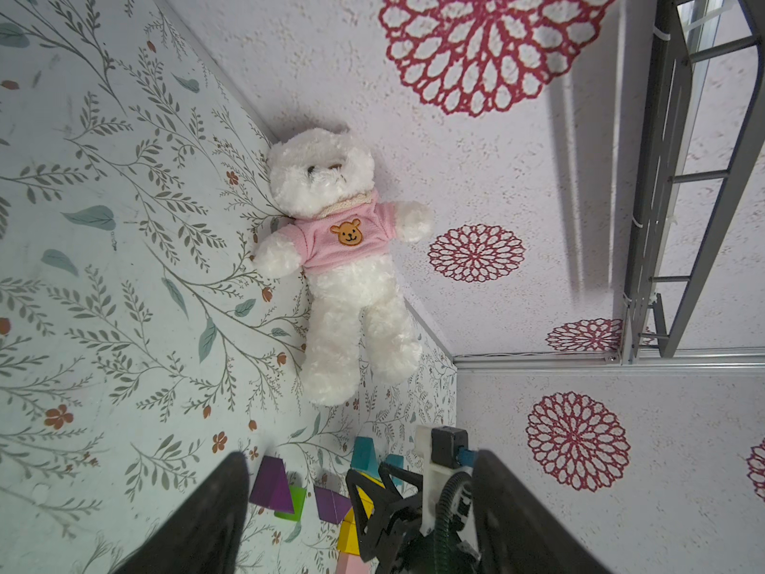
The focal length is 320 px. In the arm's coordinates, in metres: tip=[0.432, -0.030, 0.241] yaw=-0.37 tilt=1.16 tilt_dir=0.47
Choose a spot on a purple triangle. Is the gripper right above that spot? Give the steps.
Purple triangle: pixel (270, 495)
Spot straight below the gripper: (365, 465)
Gap right in the image: about 0.158 m (measured parallel to the ground, though from here the point appears left of the landing spot)
Gap up in the image: about -0.076 m
Image right, in the arm's axes = (cos(yaw), sin(yaw)) = (cos(-0.37), sin(-0.37)) = (0.932, -0.362)
Image up, in the arm's axes = (-sin(yaw), cos(yaw)) = (0.362, 0.932)
Move = gap right * image right + gap up * image up = 0.158 * (0.932, -0.362) + (-0.076) * (0.362, 0.932) = (0.120, -0.128) m
Goal = tip + move = (0.432, -0.030) + (0.120, -0.128) = (0.552, -0.158) m
Distance to move = sqrt(0.120^2 + (-0.128)^2) = 0.175 m
Lined up (within 0.02 m)? 0.175 >= 0.02, so no
